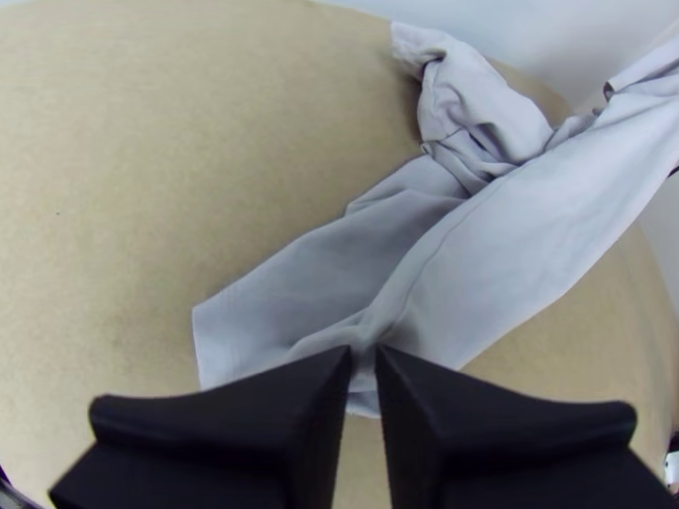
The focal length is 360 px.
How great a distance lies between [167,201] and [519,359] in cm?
24.1

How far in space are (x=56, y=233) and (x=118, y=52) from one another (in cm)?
14.2

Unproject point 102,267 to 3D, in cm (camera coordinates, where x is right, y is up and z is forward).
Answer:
(-10.7, -0.6, 13.6)

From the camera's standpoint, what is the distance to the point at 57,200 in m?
0.135

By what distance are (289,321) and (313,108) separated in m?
0.152

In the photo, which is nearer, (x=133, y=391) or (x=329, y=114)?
(x=133, y=391)

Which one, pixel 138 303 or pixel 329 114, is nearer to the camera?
pixel 138 303

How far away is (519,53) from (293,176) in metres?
0.586

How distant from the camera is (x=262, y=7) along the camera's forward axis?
271mm

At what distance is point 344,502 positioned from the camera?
0.136 metres

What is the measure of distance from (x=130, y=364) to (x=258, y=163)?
126mm

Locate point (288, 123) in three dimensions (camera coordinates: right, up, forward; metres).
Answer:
(-0.033, 0.084, 0.219)

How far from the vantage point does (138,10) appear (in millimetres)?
207

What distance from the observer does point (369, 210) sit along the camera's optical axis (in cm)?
20.2

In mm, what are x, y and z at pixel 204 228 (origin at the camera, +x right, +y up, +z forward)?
(-66, 13, 166)

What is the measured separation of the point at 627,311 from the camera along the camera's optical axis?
1.127ft

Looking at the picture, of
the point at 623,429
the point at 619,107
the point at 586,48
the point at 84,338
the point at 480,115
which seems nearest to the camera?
the point at 623,429

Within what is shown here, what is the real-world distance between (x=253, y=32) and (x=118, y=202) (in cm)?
18.7

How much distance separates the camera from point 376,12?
15.15 inches

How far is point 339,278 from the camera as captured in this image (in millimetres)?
181

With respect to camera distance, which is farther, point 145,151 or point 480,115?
point 480,115

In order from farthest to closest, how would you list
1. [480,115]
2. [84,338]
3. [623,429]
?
[480,115]
[84,338]
[623,429]

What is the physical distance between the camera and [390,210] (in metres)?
0.206
